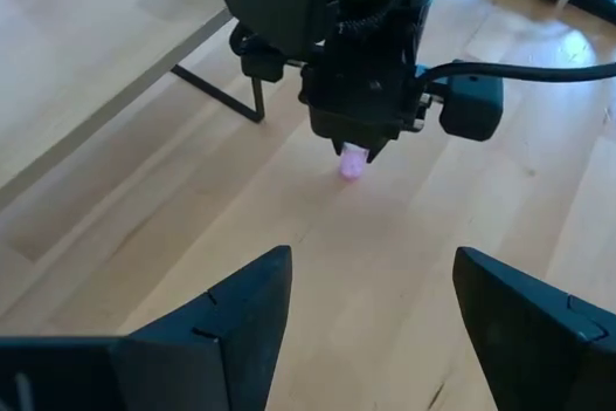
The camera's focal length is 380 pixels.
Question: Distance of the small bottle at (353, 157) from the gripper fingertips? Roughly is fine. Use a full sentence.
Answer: The distance separating the small bottle at (353, 157) from the fingertips is 0.27 m.

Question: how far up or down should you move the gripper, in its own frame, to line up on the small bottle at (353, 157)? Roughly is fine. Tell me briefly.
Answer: Move the gripper 0.03 m down.

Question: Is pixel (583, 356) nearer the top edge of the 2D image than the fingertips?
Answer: No.

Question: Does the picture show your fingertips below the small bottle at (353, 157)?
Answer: Yes.

